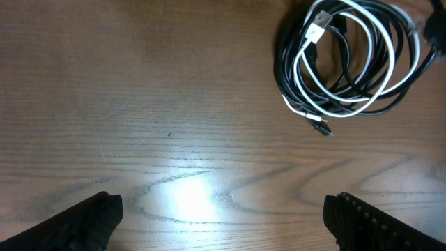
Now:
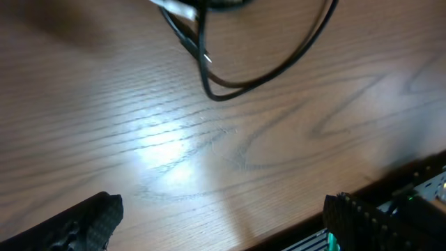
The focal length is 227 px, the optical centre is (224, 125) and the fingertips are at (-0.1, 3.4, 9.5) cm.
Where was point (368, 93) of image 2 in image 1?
[401, 167]
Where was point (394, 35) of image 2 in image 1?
[421, 128]
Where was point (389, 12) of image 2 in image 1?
[418, 112]
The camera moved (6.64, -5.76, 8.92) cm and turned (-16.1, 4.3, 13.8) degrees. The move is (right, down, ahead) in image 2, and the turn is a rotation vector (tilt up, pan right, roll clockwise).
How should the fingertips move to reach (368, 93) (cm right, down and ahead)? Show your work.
Same point in image 1: (401, 167)
Lens distortion: small
Corrected for the turn = (401, 167) rotated by (16.1, -4.3, -13.8) degrees = (374, 63)
Parallax in y = 63 − 93 = -30 px
Pixels from centre = 63 − 125 = -62 px
Depth = (focal length × move down − pixels from centre × move ahead) / parallax = (227 × (-5.76) − (-62) × 8.92) / (-30) = (-1307.52 − (-553.04)) / (-30) = -754.48 / (-30) = 25.1 cm
Right of the camera ≈ 16.1 cm
Down from the camera ≈ -3.7 cm
Offset = (right, down, depth) − fingertips = (16.1, -3.7, 25.1) − (-0.1, 3.4, 9.5) = (16.2, -7.1, 15.6) cm
Between the fingers? no
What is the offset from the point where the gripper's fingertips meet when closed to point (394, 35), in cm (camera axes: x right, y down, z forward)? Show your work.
Same point in image 1: (421, 128)
Lens distortion: small
Corrected for the turn = (421, 128) rotated by (16.1, -4.3, -13.8) degrees = (392, 19)
Parallax in y = 19 − 35 = -16 px
Pixels from centre = 19 − 125 = -106 px
Depth = (focal length × move down − pixels from centre × move ahead) / parallax = (227 × (-5.76) − (-106) × 8.92) / (-16) = (-1307.52 − (-945.52)) / (-16) = -362 / (-16) = 22.6 cm
Right of the camera ≈ 17.0 cm
Down from the camera ≈ -9.1 cm
Offset = (right, down, depth) − fingertips = (17.0, -9.1, 22.6) − (-0.1, 3.4, 9.5) = (17.1, -12.5, 13.1) cm
Between the fingers? no
